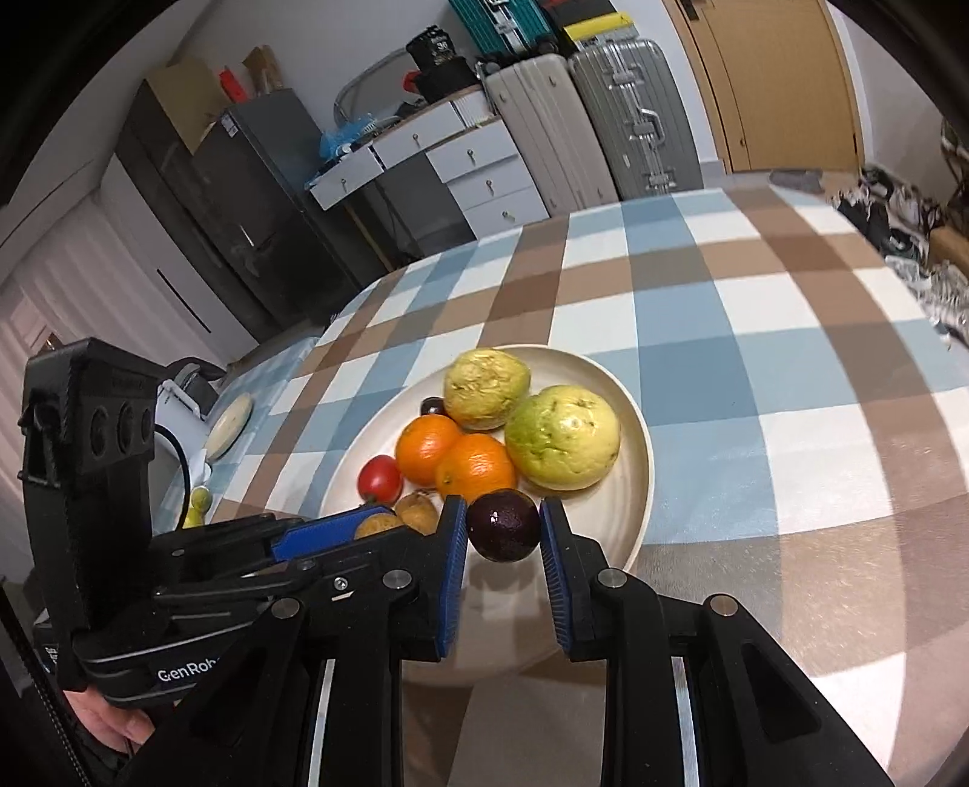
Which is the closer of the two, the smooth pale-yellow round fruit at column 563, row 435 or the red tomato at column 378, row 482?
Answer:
The smooth pale-yellow round fruit
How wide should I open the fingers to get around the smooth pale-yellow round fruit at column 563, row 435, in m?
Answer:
Approximately 0.048 metres
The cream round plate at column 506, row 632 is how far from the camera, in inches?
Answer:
Approximately 5.6 inches
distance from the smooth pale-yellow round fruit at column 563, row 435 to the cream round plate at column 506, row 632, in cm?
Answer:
Approximately 8.9 centimetres
